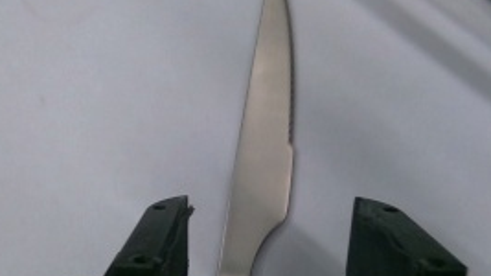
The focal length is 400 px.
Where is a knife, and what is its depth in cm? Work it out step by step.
Location: (254, 205)
Edges: (232, 196), (288, 206)
Apparent size = sqrt((288 - 232)^2 + (206 - 196)^2) = 57 px
Actual size ≈ 2.0 cm
Depth = focal length * actual size / apparent size = 400 * 2.0 / 57 = 14.0 cm
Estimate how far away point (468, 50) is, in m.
0.145
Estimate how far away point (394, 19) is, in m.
0.148
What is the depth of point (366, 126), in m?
0.143
